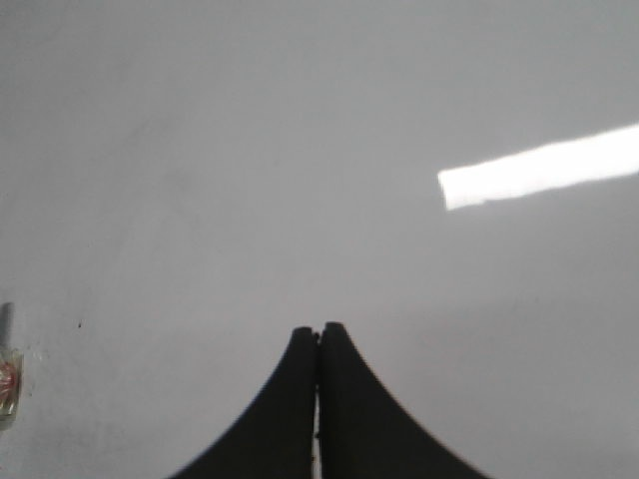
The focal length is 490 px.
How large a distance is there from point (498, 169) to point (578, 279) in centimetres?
6.6

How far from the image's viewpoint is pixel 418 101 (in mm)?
282

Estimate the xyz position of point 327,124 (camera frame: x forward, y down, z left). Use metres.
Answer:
(0.305, -0.065, -0.003)

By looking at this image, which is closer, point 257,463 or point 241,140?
point 257,463

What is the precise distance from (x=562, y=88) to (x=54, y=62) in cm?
43.6

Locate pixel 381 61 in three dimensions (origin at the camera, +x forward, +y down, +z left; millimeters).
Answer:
(302, -103, -36)

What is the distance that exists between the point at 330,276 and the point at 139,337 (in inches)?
5.42

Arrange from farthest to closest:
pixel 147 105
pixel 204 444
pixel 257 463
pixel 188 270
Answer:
pixel 147 105 > pixel 188 270 > pixel 204 444 > pixel 257 463

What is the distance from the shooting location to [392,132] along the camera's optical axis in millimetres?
283

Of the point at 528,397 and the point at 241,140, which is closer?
the point at 528,397

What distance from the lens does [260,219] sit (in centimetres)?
30.3

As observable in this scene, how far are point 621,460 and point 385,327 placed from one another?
11.0 centimetres

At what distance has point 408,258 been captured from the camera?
25.5 centimetres

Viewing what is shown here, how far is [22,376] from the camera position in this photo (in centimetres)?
35.2

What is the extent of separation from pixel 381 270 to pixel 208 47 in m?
0.231

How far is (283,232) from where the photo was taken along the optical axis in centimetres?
29.3

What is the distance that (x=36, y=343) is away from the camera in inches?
14.03

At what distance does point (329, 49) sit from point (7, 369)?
32.5cm

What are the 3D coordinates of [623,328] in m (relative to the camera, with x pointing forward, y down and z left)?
(0.206, 0.042, -0.125)

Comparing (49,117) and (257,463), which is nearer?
(257,463)

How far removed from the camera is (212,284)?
0.995 ft

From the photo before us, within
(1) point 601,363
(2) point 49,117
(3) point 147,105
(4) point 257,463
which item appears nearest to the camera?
(4) point 257,463

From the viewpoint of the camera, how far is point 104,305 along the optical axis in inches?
13.34
